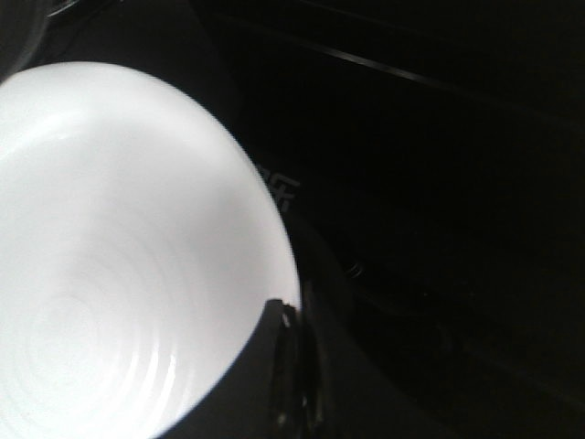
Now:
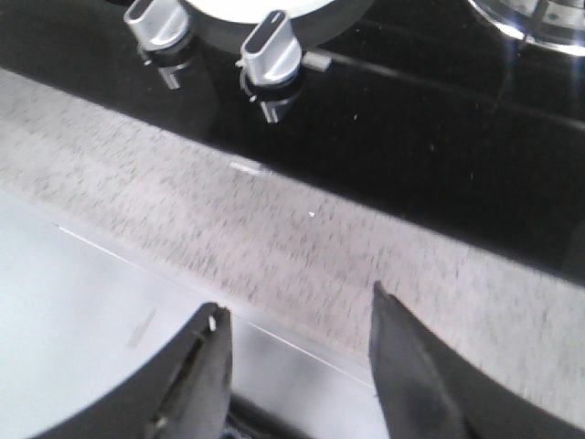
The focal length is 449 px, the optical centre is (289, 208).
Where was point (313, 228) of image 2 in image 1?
out of view
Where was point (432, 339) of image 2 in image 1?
on the gripper
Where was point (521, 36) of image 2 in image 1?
out of view
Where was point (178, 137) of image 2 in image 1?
out of view
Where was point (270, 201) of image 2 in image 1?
out of view
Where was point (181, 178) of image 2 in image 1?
out of view
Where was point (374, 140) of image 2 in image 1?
out of view
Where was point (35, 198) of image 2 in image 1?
out of view
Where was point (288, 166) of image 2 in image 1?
out of view
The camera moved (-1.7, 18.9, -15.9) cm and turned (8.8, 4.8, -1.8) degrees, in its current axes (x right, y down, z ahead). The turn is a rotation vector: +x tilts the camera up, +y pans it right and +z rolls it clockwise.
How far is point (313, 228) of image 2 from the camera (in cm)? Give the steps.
In image 1: out of view, so can't triangulate
Estimated depth ≈ 27.9 cm
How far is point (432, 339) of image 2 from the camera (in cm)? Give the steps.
In image 1: it moves with the camera, so can't triangulate
Estimated depth ≈ 8.8 cm
